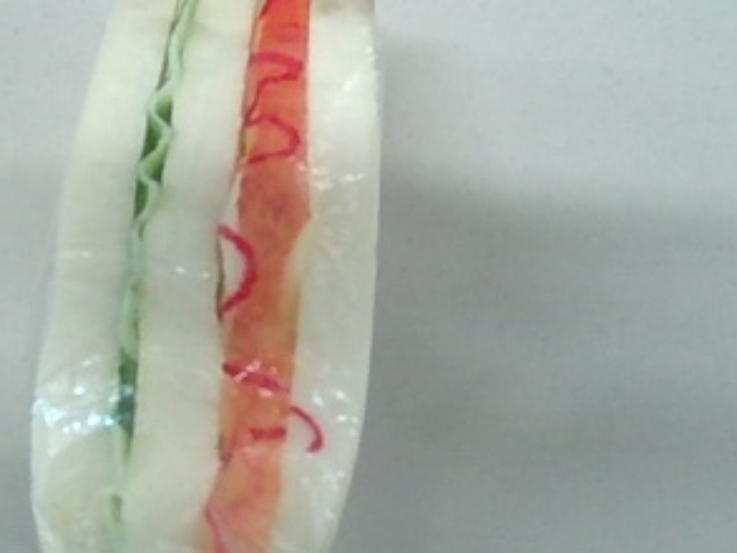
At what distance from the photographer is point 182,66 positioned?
0.138 metres

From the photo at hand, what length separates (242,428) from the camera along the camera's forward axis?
12.1 centimetres

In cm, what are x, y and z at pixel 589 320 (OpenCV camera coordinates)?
(5.7, 1.2, 26.2)

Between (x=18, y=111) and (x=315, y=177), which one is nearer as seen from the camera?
(x=315, y=177)

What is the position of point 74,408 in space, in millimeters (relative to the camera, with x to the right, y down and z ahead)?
(-38, 17, 121)

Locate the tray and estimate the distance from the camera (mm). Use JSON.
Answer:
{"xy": [703, 202], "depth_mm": 256}

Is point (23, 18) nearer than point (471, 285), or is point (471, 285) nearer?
point (23, 18)

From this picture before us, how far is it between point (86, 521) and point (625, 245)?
176mm

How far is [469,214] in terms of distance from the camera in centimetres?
25.2

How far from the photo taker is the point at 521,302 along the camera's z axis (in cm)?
26.0

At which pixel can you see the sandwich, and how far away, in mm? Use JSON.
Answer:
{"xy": [212, 400], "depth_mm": 121}

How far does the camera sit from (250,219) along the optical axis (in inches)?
5.00

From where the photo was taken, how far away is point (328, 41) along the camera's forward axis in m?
0.140

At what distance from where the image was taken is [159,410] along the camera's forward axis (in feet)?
0.395

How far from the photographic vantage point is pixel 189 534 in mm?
118

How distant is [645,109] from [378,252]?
2.89 inches

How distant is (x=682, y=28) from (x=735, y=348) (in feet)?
0.277

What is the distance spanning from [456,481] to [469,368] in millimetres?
34

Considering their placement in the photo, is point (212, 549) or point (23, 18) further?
point (23, 18)
